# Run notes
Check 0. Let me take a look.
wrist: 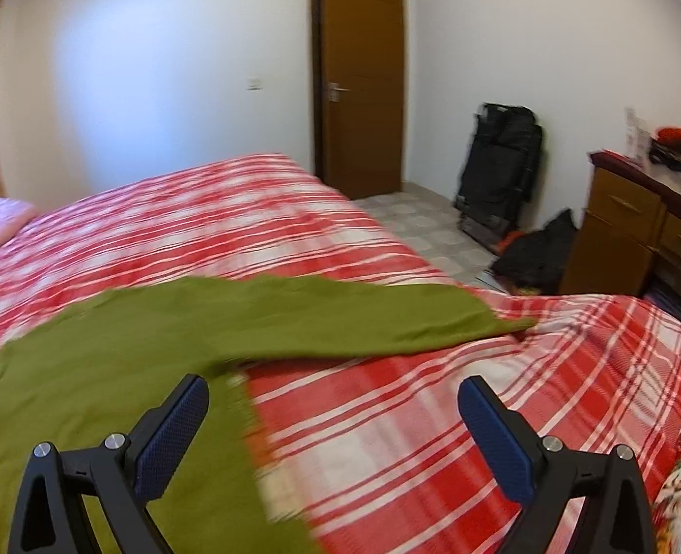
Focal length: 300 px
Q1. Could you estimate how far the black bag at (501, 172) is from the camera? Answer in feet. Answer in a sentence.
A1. The distance from the camera to the black bag at (501, 172) is 4.9 feet.

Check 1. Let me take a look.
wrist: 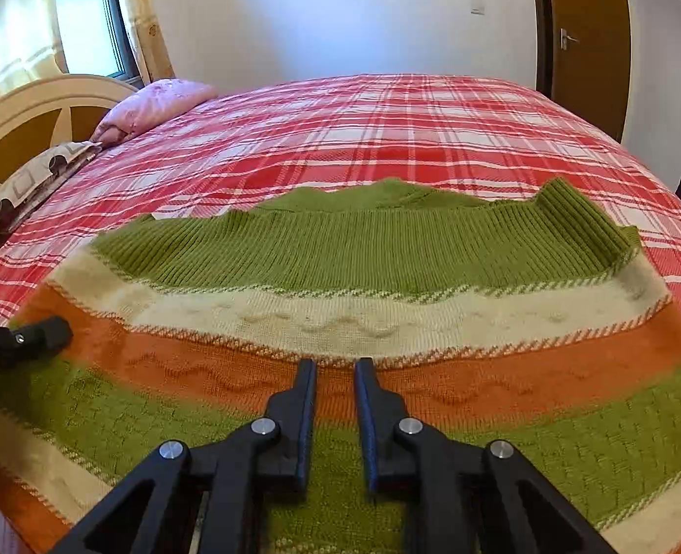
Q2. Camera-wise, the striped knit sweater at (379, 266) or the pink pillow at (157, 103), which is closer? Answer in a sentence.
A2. Comparing the striped knit sweater at (379, 266) and the pink pillow at (157, 103), the smaller distance from the camera belongs to the striped knit sweater.

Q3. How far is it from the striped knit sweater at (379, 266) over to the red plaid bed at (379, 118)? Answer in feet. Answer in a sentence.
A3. Measured in 3D, the distance from the striped knit sweater at (379, 266) to the red plaid bed at (379, 118) is 1.1 feet.

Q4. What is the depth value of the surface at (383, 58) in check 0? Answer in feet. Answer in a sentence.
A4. By my estimate, the surface at (383, 58) in check 0 is 6.5 feet from the camera.

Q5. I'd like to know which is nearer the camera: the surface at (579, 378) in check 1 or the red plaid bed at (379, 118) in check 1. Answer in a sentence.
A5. Of the surface at (579, 378) in check 1 and the red plaid bed at (379, 118) in check 1, nearest the camera position is the surface at (579, 378) in check 1.

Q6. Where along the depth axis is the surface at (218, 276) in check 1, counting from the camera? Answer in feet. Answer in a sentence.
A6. The depth of the surface at (218, 276) in check 1 is 0.5 feet.

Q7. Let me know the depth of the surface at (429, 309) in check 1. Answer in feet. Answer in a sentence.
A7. The camera sees the surface at (429, 309) in check 1 at a depth of 0.4 feet.

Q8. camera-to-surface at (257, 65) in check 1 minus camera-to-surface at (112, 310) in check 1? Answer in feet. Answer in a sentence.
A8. Measured from the camera, the surface at (257, 65) in check 1 sits behind the surface at (112, 310) in check 1 by 5.1 feet.

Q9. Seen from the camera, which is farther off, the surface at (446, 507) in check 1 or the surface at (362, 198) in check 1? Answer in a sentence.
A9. Of the two, the surface at (446, 507) in check 1 and the surface at (362, 198) in check 1, the farther is the surface at (362, 198) in check 1.

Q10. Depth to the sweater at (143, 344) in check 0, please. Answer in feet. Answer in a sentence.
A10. The distance from the camera to the sweater at (143, 344) in check 0 is 0.9 feet.

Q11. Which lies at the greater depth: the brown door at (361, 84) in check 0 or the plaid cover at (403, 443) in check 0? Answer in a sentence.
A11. Between the brown door at (361, 84) in check 0 and the plaid cover at (403, 443) in check 0, the greater distance from the camera belongs to the brown door.

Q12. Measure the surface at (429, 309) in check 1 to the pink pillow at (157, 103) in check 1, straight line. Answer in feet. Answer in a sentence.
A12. The Euclidean distance from the surface at (429, 309) in check 1 to the pink pillow at (157, 103) in check 1 measures 4.4 feet.

